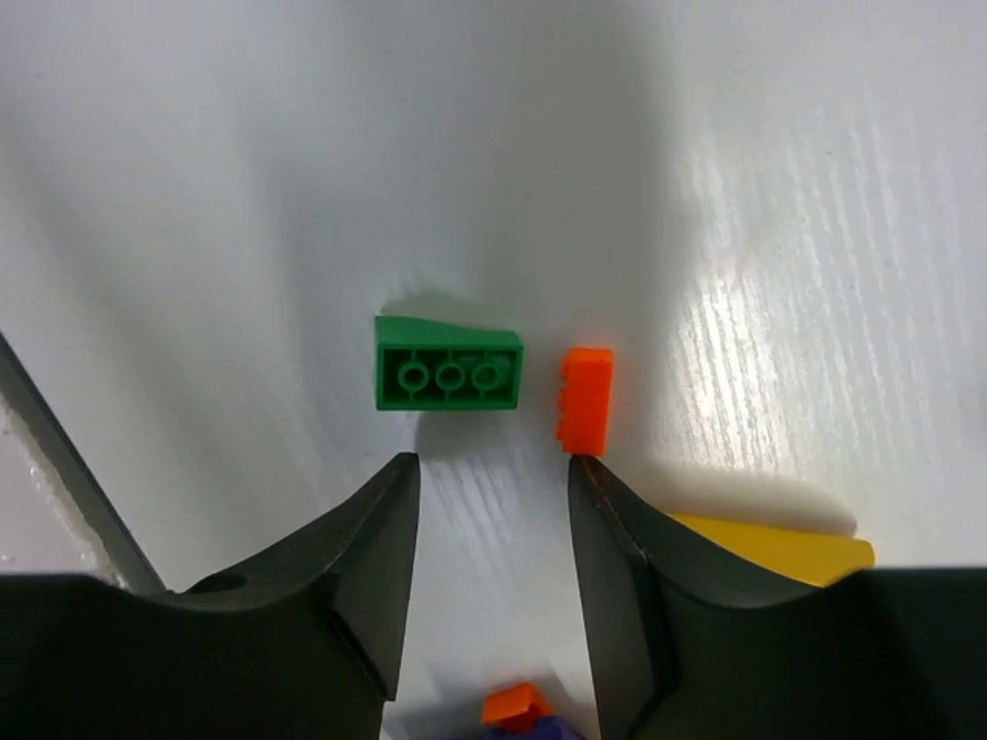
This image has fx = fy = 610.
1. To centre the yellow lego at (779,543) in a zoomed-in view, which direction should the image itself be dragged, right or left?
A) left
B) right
A
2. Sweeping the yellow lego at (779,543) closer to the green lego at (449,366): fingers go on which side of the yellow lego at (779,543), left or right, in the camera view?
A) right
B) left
A
